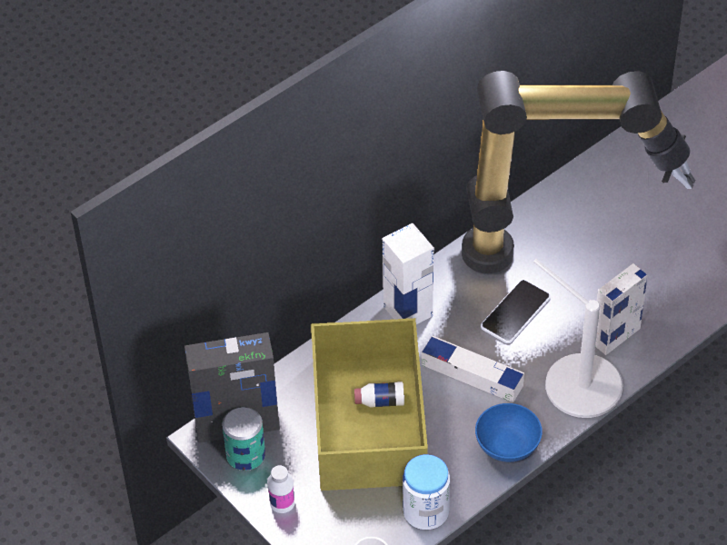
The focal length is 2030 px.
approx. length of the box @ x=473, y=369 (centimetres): 20
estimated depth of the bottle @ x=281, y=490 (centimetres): 370
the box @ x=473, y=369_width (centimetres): 6
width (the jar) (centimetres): 8
